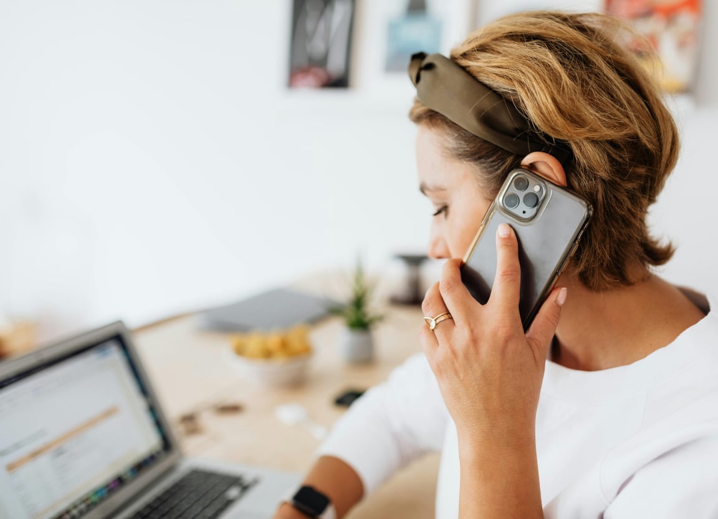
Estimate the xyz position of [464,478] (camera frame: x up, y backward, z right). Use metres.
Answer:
(-0.24, -0.67, 0.11)

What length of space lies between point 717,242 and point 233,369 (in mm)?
1831

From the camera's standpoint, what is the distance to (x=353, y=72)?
273 cm

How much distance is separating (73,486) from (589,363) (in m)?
0.73

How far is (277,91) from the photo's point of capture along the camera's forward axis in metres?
2.92

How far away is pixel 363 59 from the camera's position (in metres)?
2.71

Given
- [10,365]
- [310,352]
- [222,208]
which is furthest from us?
[222,208]

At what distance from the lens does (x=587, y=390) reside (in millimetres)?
773

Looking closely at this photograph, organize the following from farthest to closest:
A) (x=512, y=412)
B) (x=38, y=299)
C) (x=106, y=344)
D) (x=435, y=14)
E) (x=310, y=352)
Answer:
(x=38, y=299), (x=435, y=14), (x=310, y=352), (x=106, y=344), (x=512, y=412)

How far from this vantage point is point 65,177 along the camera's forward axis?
3.48m

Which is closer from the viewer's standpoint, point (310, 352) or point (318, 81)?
point (310, 352)

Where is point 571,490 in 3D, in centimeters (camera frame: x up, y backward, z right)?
(-27, -72, 25)

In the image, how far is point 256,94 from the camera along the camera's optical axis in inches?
117

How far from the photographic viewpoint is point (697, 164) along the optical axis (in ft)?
7.45

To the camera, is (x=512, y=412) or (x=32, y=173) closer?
(x=512, y=412)

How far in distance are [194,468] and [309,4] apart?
89.0 inches

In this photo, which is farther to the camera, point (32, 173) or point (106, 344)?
point (32, 173)

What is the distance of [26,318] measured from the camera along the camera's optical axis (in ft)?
12.1

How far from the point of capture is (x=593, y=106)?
726 mm

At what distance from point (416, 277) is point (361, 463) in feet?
3.73

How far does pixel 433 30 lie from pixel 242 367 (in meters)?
1.76

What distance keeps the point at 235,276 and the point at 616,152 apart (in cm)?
263

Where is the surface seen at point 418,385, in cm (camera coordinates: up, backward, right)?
(-22, -108, 10)
